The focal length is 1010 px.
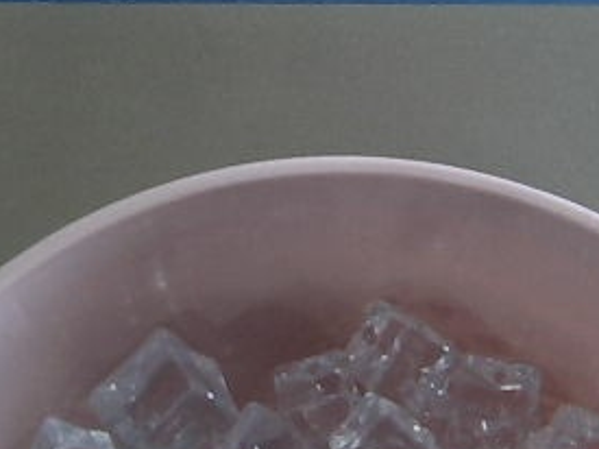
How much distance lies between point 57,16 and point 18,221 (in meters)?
0.06

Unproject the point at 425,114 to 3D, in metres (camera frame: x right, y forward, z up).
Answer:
(0.036, 0.288, 0.031)

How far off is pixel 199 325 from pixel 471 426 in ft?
0.21

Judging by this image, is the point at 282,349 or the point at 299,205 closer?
the point at 299,205

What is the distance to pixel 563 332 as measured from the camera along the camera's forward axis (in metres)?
0.22

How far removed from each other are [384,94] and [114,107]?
0.08 meters

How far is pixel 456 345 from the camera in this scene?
0.24 meters

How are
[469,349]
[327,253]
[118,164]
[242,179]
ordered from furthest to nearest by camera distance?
[118,164] → [469,349] → [327,253] → [242,179]

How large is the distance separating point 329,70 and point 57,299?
126mm

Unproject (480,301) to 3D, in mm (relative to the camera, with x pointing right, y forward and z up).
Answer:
(39, 223, -17)

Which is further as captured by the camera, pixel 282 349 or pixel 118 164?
pixel 118 164

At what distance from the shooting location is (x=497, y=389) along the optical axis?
235 millimetres

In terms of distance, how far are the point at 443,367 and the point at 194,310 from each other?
0.06m

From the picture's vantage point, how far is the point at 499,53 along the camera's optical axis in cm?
29.2

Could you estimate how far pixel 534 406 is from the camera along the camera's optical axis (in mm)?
234

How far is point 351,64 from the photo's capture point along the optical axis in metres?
0.29

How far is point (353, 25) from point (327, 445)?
0.12 m

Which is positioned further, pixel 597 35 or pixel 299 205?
pixel 597 35

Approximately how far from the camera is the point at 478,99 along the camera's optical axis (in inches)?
11.37

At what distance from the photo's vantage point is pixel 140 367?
0.23 metres

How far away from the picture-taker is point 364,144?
0.29m

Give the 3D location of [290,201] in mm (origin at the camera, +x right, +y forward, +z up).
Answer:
(-2, 191, 4)

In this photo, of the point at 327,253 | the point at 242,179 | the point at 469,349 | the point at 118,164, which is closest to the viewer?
the point at 242,179
